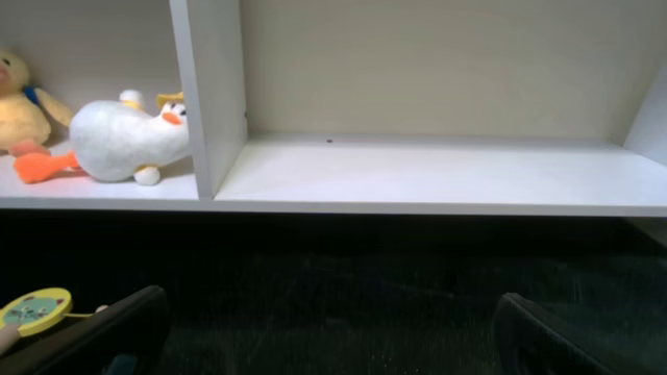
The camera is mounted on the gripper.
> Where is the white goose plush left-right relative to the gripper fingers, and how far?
Left: 19.7 centimetres.
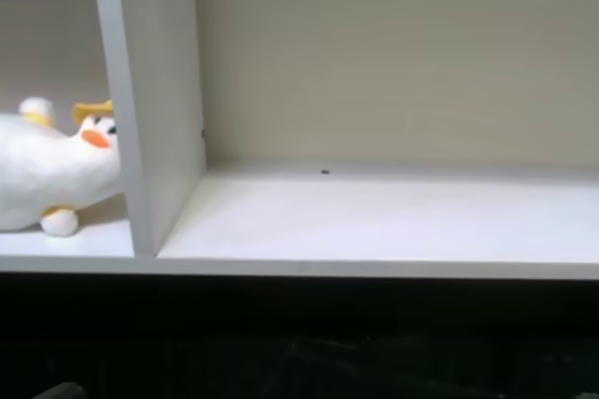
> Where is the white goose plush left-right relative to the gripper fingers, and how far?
Left: 19.9 centimetres.
